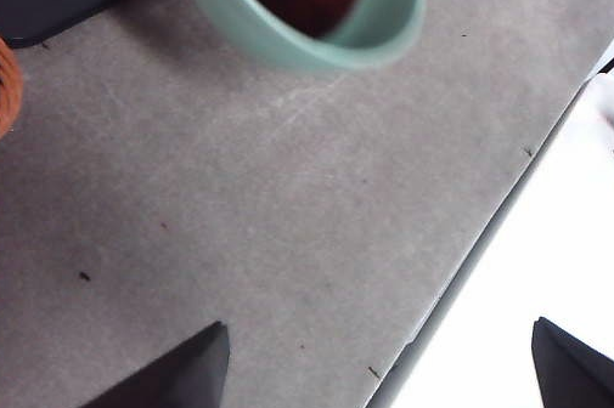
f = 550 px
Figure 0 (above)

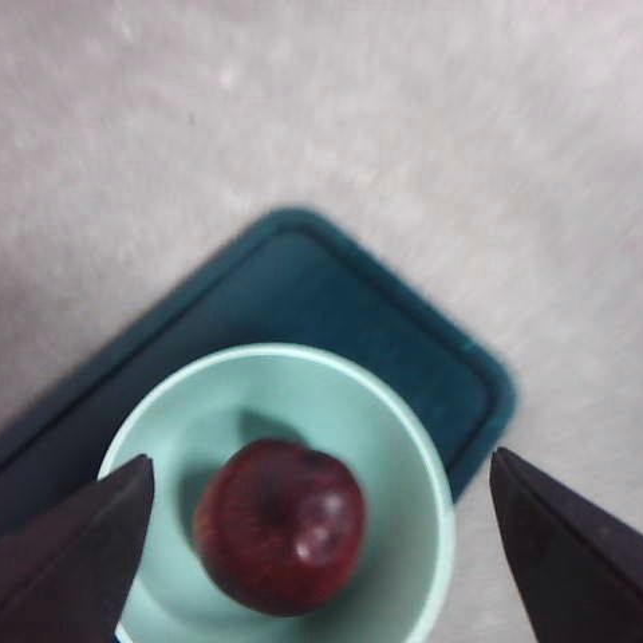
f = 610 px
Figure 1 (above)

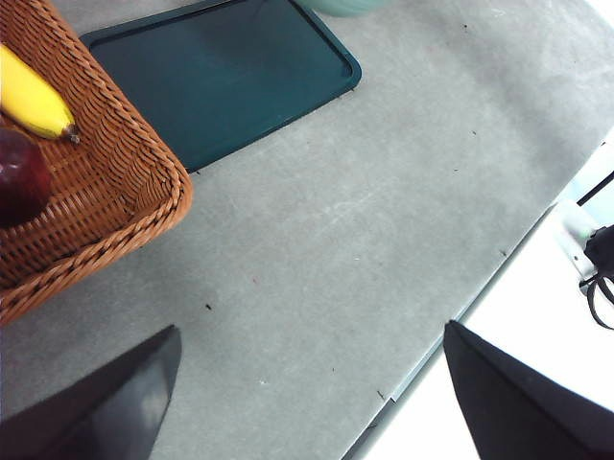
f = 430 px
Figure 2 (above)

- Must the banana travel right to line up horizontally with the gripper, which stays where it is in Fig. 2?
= yep
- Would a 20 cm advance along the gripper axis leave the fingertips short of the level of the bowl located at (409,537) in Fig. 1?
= nope
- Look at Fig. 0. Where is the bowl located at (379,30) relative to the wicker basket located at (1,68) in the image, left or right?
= right
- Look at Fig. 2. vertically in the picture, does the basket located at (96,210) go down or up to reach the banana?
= up
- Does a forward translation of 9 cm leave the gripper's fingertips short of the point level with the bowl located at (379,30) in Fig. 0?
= yep
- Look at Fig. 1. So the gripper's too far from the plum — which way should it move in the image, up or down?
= down
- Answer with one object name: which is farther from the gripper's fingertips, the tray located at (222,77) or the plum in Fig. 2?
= tray
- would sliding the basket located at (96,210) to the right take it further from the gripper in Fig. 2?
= nope
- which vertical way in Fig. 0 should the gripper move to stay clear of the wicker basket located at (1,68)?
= down
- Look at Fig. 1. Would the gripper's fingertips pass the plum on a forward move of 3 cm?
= nope
